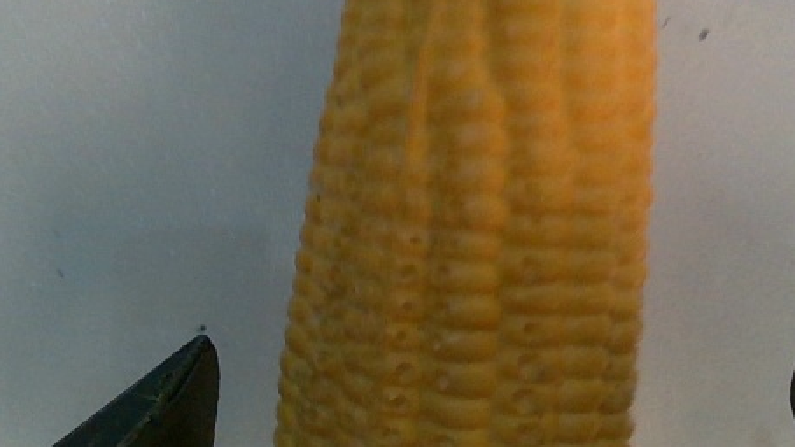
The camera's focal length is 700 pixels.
For alignment with the corn located at (473, 221), what lateral step should the arm take?
Answer:
0.5 cm left.
For the tool to point directly at the corn located at (473, 221), does it move up or down in the camera picture?
(1) down
(2) up
Answer:
(2) up
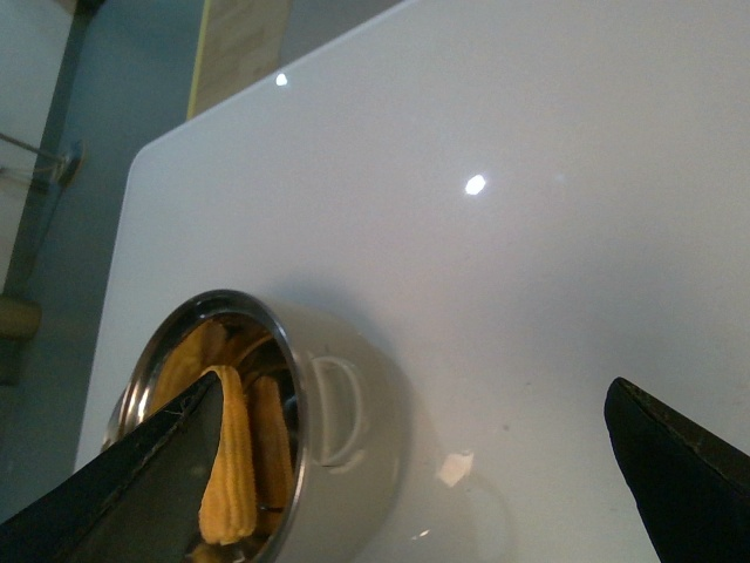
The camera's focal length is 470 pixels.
For alignment with the corn located at (229, 469), what lateral step should the arm take?
(1) 12.4 cm left
(2) 12.4 cm right
Answer:
(1) 12.4 cm left
For the tool to point directly at the pot located at (280, 434), does it move up or down in the camera picture?
(1) down
(2) up
Answer:
(1) down
